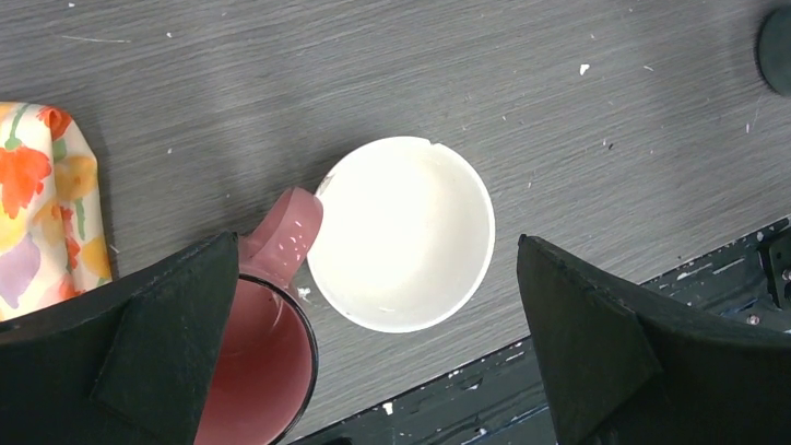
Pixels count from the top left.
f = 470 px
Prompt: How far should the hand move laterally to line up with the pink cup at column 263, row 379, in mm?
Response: For the pink cup at column 263, row 379: 61 millimeters left.

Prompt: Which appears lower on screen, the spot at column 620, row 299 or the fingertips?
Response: In the photo, the spot at column 620, row 299 appears lower than the fingertips.

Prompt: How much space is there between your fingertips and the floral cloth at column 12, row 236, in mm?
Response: Roughly 203 millimeters.

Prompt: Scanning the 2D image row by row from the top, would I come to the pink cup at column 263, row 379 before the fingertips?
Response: Nope.

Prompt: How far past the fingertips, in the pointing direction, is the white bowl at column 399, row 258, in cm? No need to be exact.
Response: Roughly 9 centimeters ahead of the tips.

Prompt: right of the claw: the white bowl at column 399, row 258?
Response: yep

